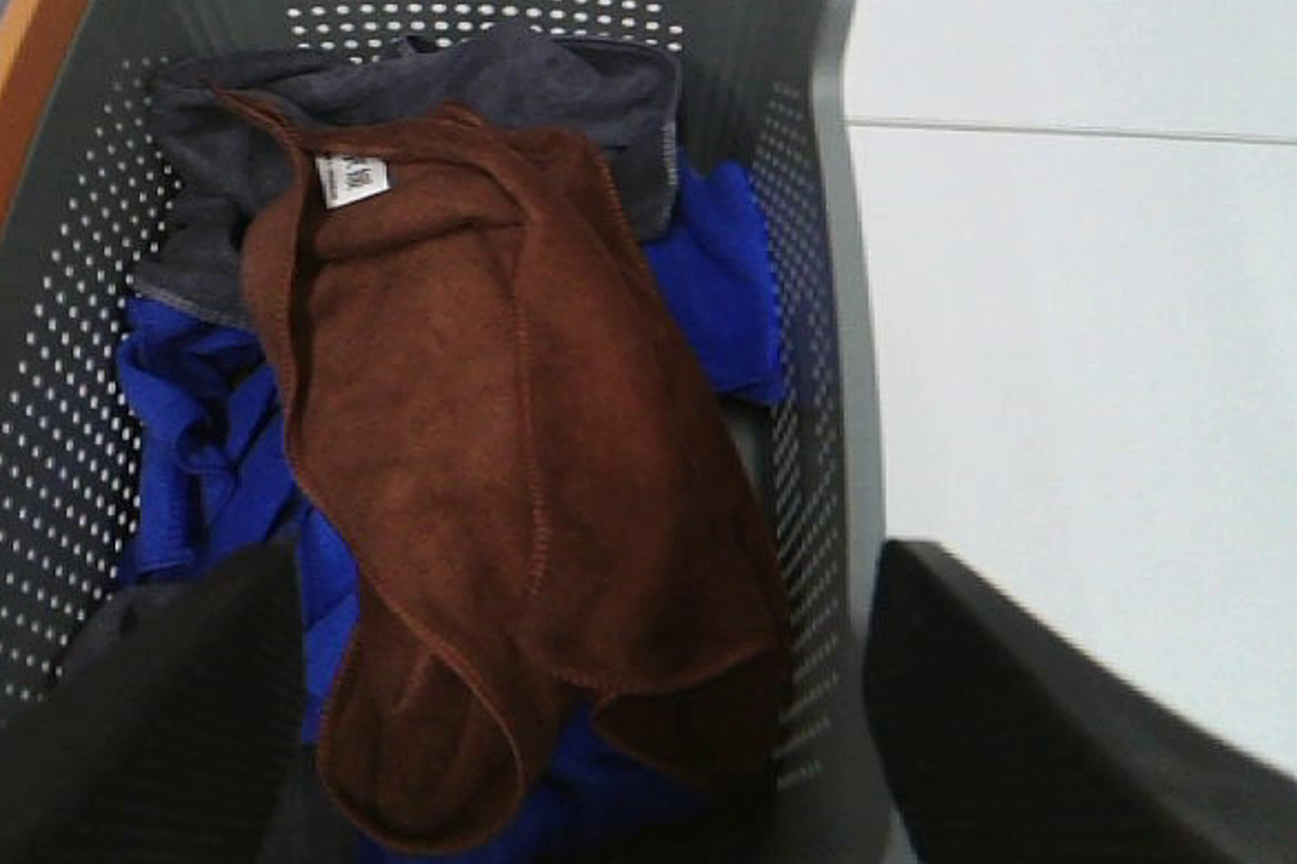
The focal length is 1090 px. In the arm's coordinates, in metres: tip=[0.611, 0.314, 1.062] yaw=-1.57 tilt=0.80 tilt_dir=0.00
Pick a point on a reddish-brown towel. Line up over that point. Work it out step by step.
Reddish-brown towel: at (505, 427)
Going straight down, the gripper lands at: (555, 776)
Gap right in the image: about -0.019 m
Gap up in the image: about 0.099 m
Image right, in the arm's axes = (cos(yaw), sin(yaw)) = (cos(-1.57), sin(-1.57)) = (0.001, -1.000)
Image up, in the arm's axes = (-sin(yaw), cos(yaw)) = (1.000, 0.001)
Move = gap right * image right + gap up * image up = -0.019 * (0.001, -1.000) + 0.099 * (1.000, 0.001) = (0.099, 0.019) m
Goal = tip + move = (0.611, 0.314) + (0.099, 0.019) = (0.710, 0.333) m
Length of the move = sqrt(0.099^2 + 0.019^2) = 0.101 m
Lined up already (within 0.02 m)? 0.101 >= 0.02, so no
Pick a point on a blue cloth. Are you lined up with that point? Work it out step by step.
Blue cloth: at (711, 269)
Going straight down, the gripper lands at: (555, 776)
Gap right in the image: about 0.059 m
Gap up in the image: about 0.189 m
Image right, in the arm's axes = (cos(yaw), sin(yaw)) = (cos(-1.57), sin(-1.57)) = (0.001, -1.000)
Image up, in the arm's axes = (-sin(yaw), cos(yaw)) = (1.000, 0.001)
Move = gap right * image right + gap up * image up = 0.059 * (0.001, -1.000) + 0.189 * (1.000, 0.001) = (0.189, -0.059) m
Goal = tip + move = (0.611, 0.314) + (0.189, -0.059) = (0.800, 0.255) m
Length of the move = sqrt(0.189^2 + (-0.059)^2) = 0.198 m
Lined up (within 0.02 m)? 0.198 >= 0.02, so no
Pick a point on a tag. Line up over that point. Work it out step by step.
Tag: at (352, 181)
Going straight down, the gripper lands at: (555, 776)
Gap right in the image: about -0.083 m
Gap up in the image: about 0.210 m
Image right, in the arm's axes = (cos(yaw), sin(yaw)) = (cos(-1.57), sin(-1.57)) = (0.001, -1.000)
Image up, in the arm's axes = (-sin(yaw), cos(yaw)) = (1.000, 0.001)
Move = gap right * image right + gap up * image up = -0.083 * (0.001, -1.000) + 0.210 * (1.000, 0.001) = (0.210, 0.083) m
Goal = tip + move = (0.611, 0.314) + (0.210, 0.083) = (0.821, 0.397) m
Length of the move = sqrt(0.210^2 + 0.083^2) = 0.226 m
Lined up already (within 0.02 m)? 0.226 >= 0.02, so no
